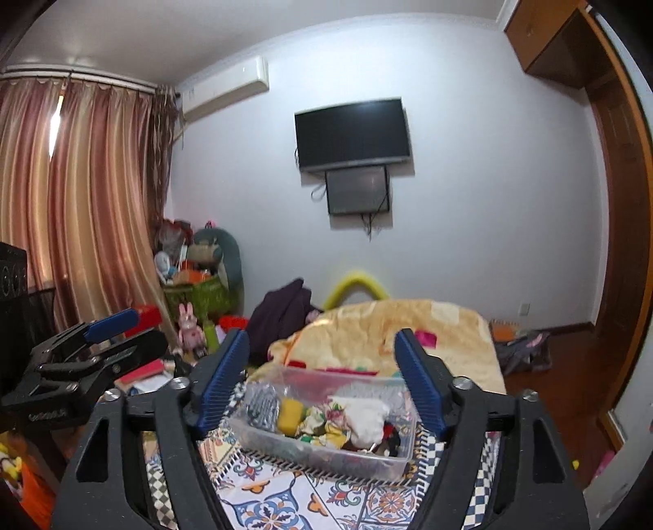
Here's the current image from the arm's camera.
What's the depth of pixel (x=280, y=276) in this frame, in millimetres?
Maybe 1893 millimetres.
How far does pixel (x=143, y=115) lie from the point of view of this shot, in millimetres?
Looks like 1522 millimetres.
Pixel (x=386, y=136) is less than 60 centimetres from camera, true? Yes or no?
No
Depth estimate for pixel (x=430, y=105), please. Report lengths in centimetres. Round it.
Roughly 128 centimetres from the viewpoint.
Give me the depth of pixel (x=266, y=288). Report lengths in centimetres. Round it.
Looks like 195 centimetres.
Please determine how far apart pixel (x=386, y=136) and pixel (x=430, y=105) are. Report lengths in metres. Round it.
Best guess: 0.42 metres.
